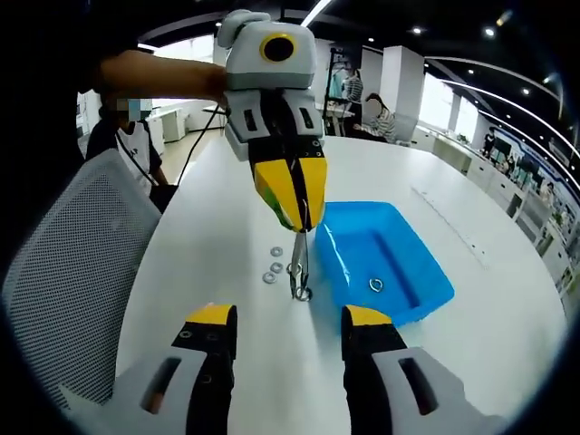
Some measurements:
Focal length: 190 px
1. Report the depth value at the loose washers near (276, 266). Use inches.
About 8.9in.
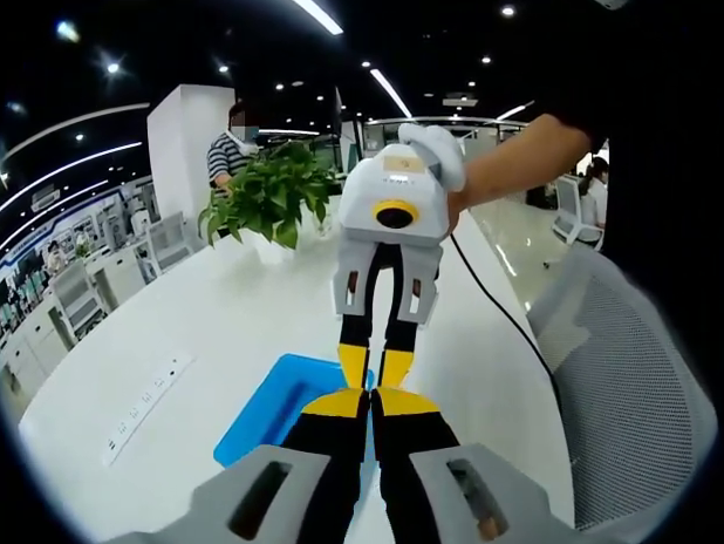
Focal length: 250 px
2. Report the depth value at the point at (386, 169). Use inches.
About 5.3in.
